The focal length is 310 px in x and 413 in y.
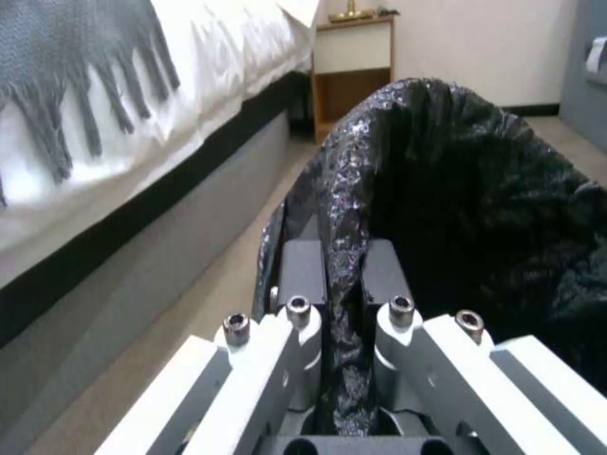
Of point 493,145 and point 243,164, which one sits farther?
point 243,164

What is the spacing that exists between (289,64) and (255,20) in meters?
0.283

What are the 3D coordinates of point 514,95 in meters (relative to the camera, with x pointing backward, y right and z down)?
(-1.635, 1.105, -0.542)

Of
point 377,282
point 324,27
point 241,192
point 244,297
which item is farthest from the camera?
point 324,27

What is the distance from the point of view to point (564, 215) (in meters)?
0.192

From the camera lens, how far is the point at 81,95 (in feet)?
1.465

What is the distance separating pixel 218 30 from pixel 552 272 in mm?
829

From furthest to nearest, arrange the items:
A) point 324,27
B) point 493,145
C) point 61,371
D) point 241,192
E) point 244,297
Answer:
point 324,27 → point 241,192 → point 244,297 → point 61,371 → point 493,145

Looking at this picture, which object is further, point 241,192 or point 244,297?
point 241,192

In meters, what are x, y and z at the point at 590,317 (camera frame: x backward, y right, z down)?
(-0.193, 0.178, 0.040)

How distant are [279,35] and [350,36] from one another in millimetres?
427

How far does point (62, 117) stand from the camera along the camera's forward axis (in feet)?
1.389

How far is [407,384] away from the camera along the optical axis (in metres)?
0.086

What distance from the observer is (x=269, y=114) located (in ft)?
4.063

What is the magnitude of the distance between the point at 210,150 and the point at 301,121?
116.1 centimetres

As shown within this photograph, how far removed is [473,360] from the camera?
0.224ft

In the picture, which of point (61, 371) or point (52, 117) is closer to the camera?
point (52, 117)

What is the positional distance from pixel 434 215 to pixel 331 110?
67.20 inches

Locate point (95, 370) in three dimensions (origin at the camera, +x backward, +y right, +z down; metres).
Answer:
(-0.608, -0.415, 0.205)

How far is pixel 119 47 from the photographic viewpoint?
510 mm

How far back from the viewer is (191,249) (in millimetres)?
809

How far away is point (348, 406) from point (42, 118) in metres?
0.491

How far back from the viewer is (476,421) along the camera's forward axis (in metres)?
0.063
